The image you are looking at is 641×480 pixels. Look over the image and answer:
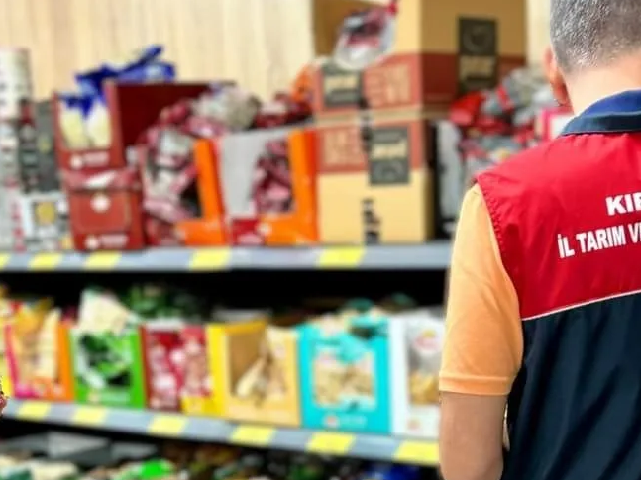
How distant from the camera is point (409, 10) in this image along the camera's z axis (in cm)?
215

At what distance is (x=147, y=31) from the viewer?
3.57 metres

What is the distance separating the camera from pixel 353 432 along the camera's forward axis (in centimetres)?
234

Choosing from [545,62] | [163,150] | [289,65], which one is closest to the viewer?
[545,62]

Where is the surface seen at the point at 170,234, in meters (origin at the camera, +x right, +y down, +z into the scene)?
(-0.41, -0.02, 2.64)

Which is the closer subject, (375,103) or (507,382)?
(507,382)

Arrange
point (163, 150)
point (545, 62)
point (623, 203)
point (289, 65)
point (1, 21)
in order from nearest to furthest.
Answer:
1. point (623, 203)
2. point (545, 62)
3. point (163, 150)
4. point (289, 65)
5. point (1, 21)

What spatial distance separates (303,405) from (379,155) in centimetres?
65

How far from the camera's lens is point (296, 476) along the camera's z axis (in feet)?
8.88

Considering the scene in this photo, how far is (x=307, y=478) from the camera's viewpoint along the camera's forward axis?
2697 mm

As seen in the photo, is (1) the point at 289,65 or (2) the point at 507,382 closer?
(2) the point at 507,382

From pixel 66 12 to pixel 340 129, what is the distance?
1.90 meters

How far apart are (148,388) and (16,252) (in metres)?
0.61

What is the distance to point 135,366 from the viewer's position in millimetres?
2684

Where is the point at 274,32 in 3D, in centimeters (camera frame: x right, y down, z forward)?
(-15, -70, 330)

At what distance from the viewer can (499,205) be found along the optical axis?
109 centimetres

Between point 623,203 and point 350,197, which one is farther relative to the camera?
point 350,197

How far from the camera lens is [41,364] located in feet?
9.40

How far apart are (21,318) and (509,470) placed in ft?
6.55

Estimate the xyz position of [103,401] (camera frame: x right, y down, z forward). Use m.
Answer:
(-0.62, 0.46, 2.75)

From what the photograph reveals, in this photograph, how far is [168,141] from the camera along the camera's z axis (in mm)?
2582

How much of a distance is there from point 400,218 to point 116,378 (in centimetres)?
102

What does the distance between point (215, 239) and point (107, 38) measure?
1.46 meters
